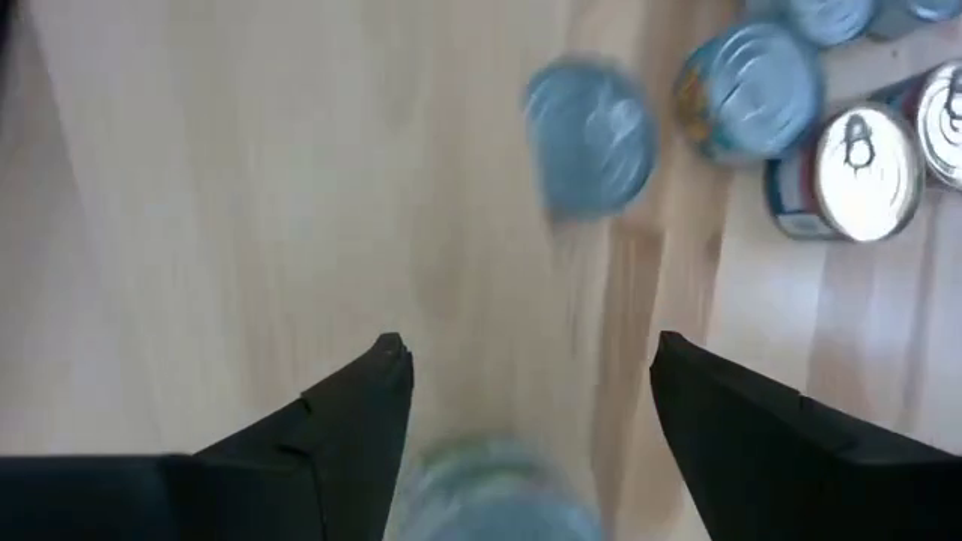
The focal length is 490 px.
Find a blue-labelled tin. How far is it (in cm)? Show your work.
Pixel: (749, 87)
Opposite edges: (684, 132), (817, 58)
Apparent size = √((817 - 684)² + (132 - 58)²) = 152 px
Actual size ≈ 9.2 cm
Distance = focal length × actual size / apparent size = 490 × 9.2 / 152 = 29.7 cm
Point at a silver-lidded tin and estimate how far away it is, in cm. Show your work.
Pixel: (844, 190)
Opposite edges: (776, 218), (916, 148)
Apparent size = √((916 - 776)² + (218 - 148)²) = 157 px
Actual size ≈ 9.5 cm
Distance = focal length × actual size / apparent size = 490 × 9.5 / 157 = 29.6 cm
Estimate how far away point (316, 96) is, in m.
0.213
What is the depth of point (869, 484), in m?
0.052
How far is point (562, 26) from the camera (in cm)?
28.8
